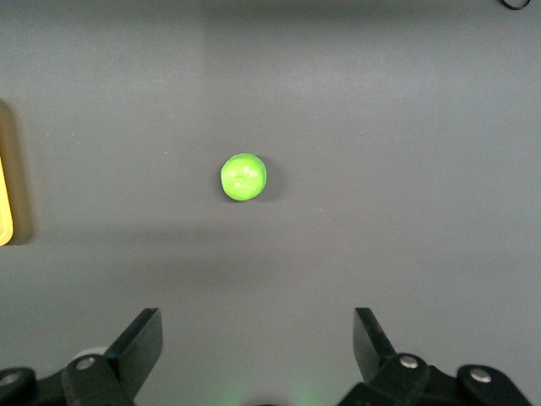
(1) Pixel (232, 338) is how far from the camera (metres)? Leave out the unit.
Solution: 0.652
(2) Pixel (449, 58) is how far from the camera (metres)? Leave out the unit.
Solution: 0.528
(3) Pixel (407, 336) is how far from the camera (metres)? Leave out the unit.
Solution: 0.644
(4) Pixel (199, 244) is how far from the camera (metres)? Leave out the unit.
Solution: 0.608
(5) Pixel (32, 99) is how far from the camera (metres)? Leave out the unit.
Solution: 0.554
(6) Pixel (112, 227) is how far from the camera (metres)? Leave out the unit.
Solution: 0.604
